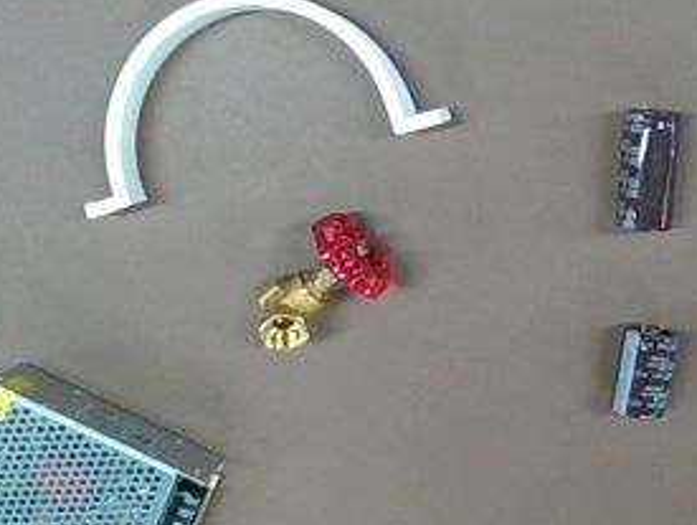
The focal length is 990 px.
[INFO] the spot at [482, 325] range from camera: 544mm
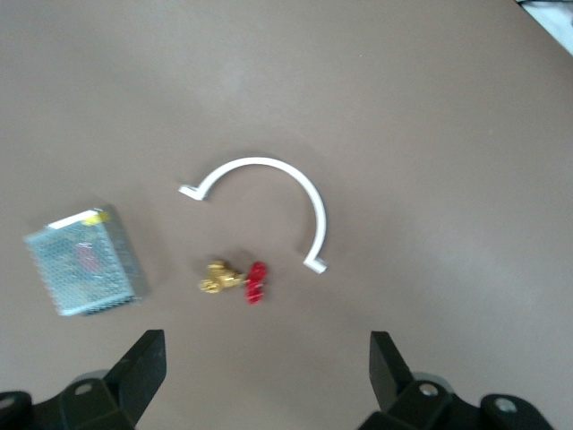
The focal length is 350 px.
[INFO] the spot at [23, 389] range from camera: 506mm
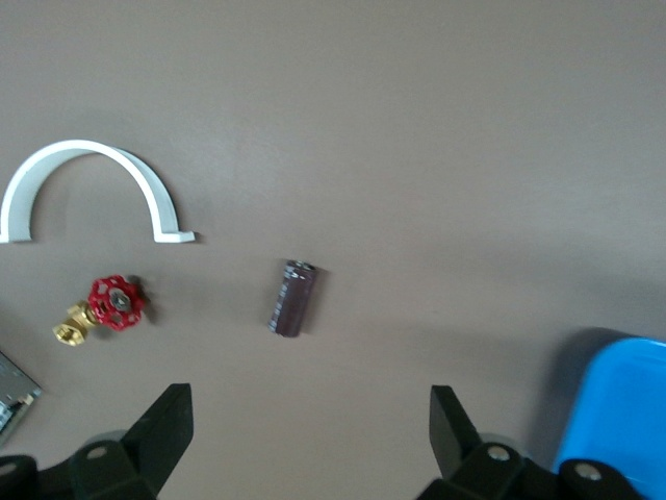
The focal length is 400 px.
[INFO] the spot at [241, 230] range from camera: 366mm
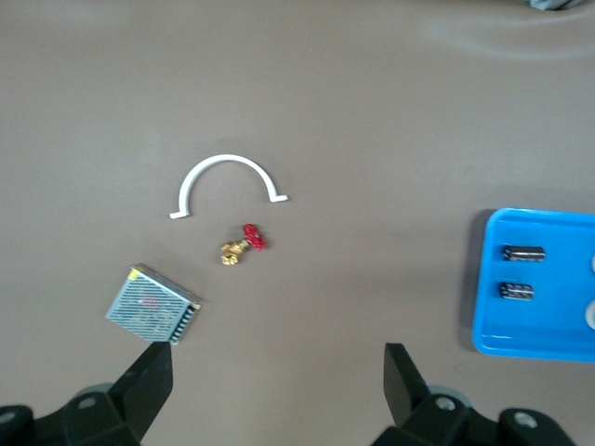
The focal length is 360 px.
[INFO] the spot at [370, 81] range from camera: 622mm
